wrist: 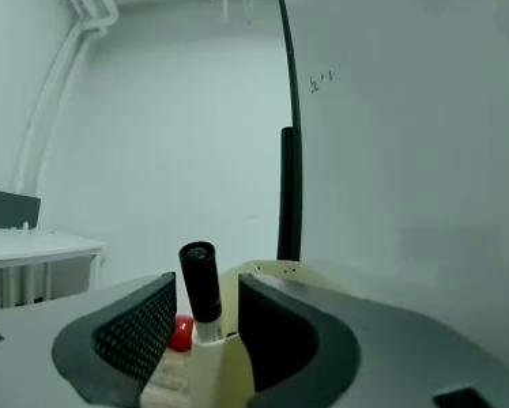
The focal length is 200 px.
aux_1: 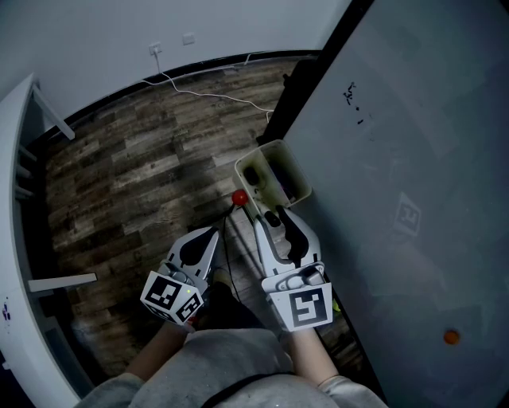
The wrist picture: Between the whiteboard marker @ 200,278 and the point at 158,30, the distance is 2.45m.
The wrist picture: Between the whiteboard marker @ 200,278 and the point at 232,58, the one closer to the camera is the whiteboard marker @ 200,278.
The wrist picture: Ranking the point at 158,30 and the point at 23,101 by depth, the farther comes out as the point at 158,30.
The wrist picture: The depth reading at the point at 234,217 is 1.53m.
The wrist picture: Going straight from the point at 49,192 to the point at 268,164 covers 1.91m.
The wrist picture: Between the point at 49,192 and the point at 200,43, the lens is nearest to the point at 49,192.
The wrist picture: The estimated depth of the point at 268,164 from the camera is 1.58m.
